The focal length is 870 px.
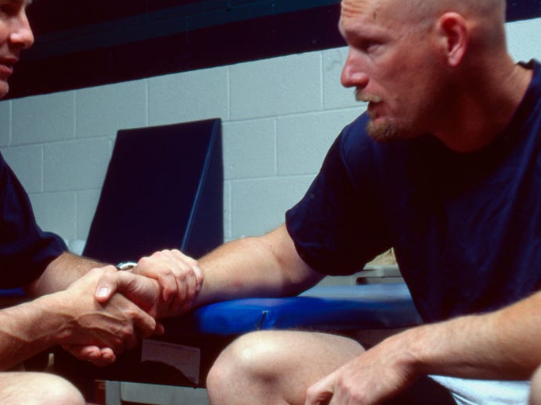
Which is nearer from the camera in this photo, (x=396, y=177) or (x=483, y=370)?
(x=483, y=370)

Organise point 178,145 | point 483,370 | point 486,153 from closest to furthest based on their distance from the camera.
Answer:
point 483,370 < point 486,153 < point 178,145

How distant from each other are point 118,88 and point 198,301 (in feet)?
5.89

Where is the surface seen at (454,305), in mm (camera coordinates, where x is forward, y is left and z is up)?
(1544, -320, -180)

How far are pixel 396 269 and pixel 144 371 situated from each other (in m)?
0.89

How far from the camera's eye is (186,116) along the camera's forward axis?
3103 mm

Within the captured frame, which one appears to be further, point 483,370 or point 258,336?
point 258,336

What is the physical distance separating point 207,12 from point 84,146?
77 centimetres

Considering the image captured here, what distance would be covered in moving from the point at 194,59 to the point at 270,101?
0.38 metres

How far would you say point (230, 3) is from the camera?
117 inches

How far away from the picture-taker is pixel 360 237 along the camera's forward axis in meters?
1.73

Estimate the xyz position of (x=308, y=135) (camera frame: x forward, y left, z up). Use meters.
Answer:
(2.77, -0.12, 0.21)

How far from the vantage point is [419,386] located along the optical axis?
1.58 m

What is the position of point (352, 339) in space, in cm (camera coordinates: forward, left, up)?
(172, -16, -27)

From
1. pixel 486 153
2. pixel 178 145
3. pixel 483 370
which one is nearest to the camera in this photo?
pixel 483 370

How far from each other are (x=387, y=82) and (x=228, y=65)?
4.98 feet

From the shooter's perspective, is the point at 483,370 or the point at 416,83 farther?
the point at 416,83

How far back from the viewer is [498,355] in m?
1.25

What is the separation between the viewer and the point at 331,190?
67.6 inches

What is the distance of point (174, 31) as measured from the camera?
10.3 ft

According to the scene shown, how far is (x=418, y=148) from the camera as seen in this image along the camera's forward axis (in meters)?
1.61

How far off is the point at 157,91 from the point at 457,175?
1.84 m

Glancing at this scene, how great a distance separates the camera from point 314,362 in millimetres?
1533
